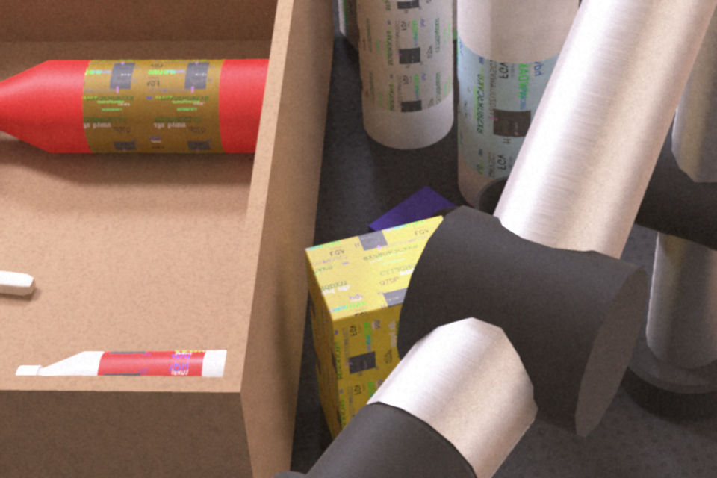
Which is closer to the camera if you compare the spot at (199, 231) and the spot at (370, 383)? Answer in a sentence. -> The spot at (370, 383) is closest.
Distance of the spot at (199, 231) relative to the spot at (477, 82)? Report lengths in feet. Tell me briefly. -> About 0.8 ft apart.
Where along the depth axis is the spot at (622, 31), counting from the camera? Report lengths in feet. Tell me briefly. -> Around 2.1 ft.
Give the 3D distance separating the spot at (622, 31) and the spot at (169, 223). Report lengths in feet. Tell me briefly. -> About 2.2 ft apart.
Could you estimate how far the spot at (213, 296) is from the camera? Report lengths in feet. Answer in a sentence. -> Its depth is about 3.9 ft.
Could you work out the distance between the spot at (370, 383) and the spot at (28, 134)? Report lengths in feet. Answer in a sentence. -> That's roughly 1.4 ft.
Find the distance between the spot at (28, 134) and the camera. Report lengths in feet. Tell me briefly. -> 4.2 ft.
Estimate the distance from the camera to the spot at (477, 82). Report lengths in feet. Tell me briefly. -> Looks like 3.8 ft.
